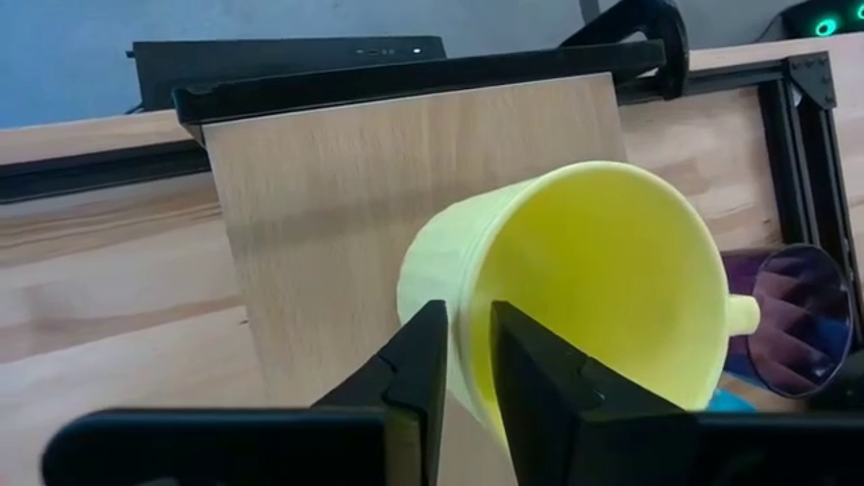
Across and up/down, how far is the tall translucent purple tumbler seen at 790,357 from where the TCP is pointing? In centimeters, please. No need to be exact. Use signs: + is right and down.

[21, 10]

To center the yellow handled mug seen at 581,243 on the gripper's axis, what sideways and vertical motion is required? In centimeters, please. No need to be exact. Use signs: + is right and down.

[4, 0]

How far should I advance the hand so its fingertips are level with the yellow handled mug seen at 581,243? In centimeters, please. No need to be exact.

5

By how much should the gripper move forward to bring its tips level with the tall translucent purple tumbler seen at 790,357? In centimeters, please. No need to be exact.

13

